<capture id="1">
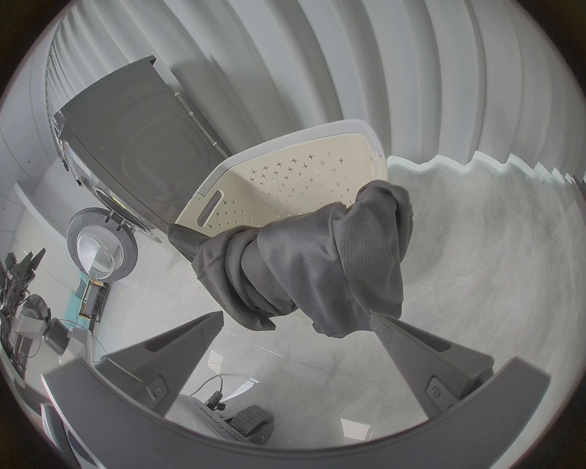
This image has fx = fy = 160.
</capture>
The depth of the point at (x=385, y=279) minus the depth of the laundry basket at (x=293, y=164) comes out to -24.7 cm.
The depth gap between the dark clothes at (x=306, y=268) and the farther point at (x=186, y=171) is 35.5 cm.
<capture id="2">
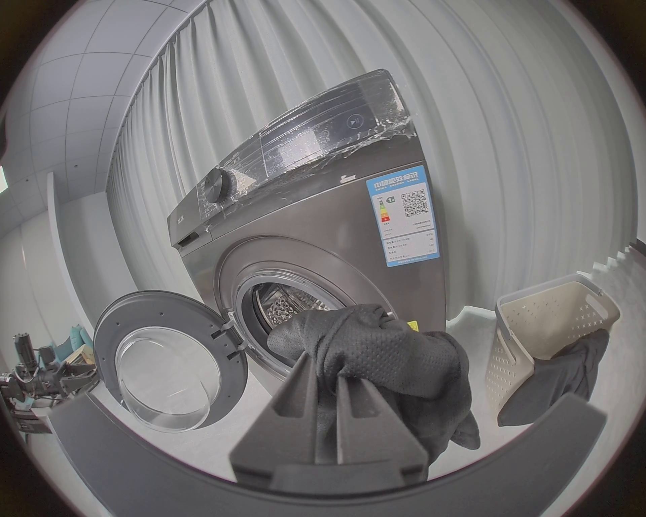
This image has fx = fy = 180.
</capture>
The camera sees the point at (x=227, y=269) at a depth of 36.4 cm.
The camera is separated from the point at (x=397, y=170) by 17.7 cm.
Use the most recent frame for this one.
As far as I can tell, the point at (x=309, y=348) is 7.5 cm from the camera.
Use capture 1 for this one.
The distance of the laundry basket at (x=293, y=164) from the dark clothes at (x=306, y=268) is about 30.5 cm.
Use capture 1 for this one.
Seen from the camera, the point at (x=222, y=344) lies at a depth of 48.3 cm.
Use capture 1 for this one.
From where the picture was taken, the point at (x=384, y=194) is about 10.9 cm away.
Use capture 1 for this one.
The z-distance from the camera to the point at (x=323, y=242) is 10.5 cm.
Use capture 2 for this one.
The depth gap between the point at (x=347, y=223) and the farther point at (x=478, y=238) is 41.4 cm.
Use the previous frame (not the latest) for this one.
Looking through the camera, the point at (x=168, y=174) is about 42.0 cm away.
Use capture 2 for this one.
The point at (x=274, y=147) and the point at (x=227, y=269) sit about 27.8 cm from each other.
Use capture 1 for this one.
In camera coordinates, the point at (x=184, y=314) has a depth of 64.4 cm.
